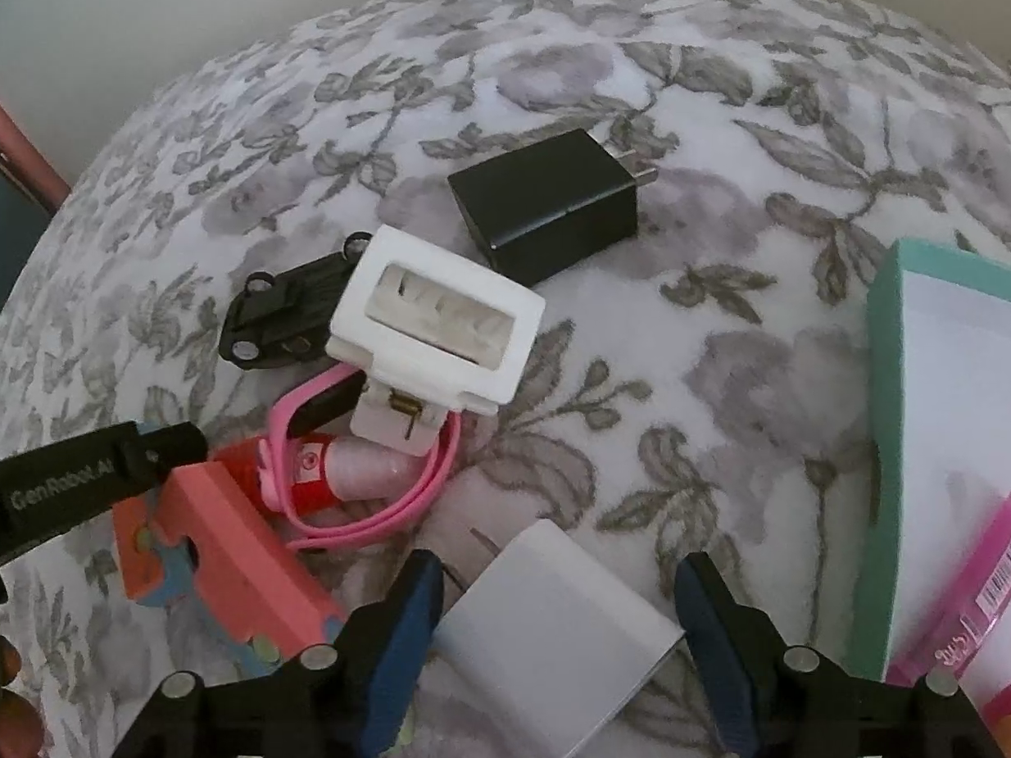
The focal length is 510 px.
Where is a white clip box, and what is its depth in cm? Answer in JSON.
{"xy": [435, 322], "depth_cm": 12.0}
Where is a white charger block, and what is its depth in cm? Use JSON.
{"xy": [558, 629], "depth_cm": 9.6}
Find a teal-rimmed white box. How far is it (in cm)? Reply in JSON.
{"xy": [881, 424], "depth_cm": 11.0}
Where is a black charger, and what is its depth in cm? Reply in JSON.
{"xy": [546, 207], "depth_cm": 13.9}
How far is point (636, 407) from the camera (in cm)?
14.1
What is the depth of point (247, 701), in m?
0.063
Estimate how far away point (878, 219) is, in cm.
14.7
